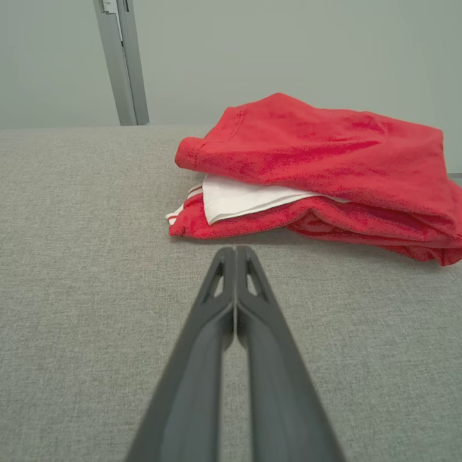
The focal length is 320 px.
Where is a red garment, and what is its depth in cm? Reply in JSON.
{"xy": [362, 158], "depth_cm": 21.9}
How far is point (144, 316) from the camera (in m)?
0.195
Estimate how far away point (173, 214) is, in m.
0.261
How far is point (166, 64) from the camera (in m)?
0.652
